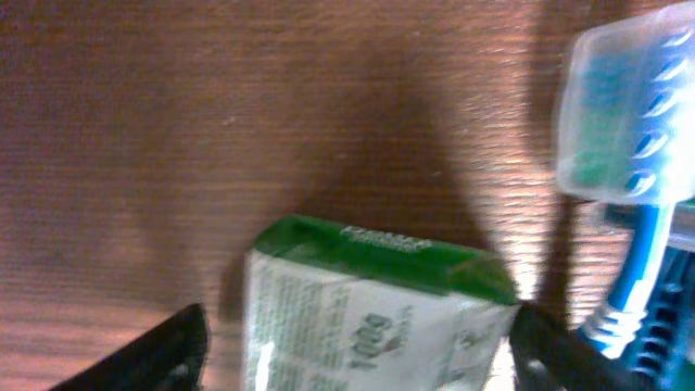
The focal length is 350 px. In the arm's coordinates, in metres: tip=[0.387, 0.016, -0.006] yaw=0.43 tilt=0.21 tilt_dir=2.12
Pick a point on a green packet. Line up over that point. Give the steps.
Green packet: pixel (380, 308)
Where the gripper would land: (343, 323)
Error right in the picture ≈ 0.007 m
Error up in the picture ≈ 0.019 m
Picture right, in the arm's axes = (cos(yaw), sin(yaw)) = (cos(0.43), sin(0.43)) = (0.909, 0.417)
Picture up, in the arm's axes = (-sin(yaw), cos(yaw)) = (-0.417, 0.909)
Move = error right · picture right + error up · picture up = 0.007 · (0.909, 0.417) + 0.019 · (-0.417, 0.909) = (-0.002, 0.020) m
Goal = tip + move = (0.387, 0.016) + (-0.002, 0.020) = (0.385, 0.036) m
Distance to move = √((-0.002)² + 0.020²) = 0.02010 m
Lined up before the move (within 0.02 m)? 0.02010 ≥ 0.02, so no
